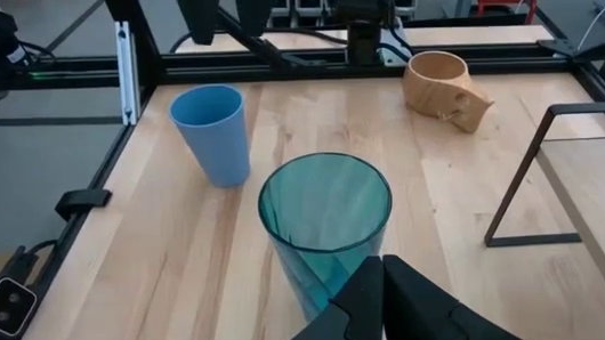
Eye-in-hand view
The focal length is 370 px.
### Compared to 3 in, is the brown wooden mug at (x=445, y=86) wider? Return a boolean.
true

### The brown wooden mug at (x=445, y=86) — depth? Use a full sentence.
Relative to the camera, the brown wooden mug at (x=445, y=86) sits at a depth of 20.0 in.

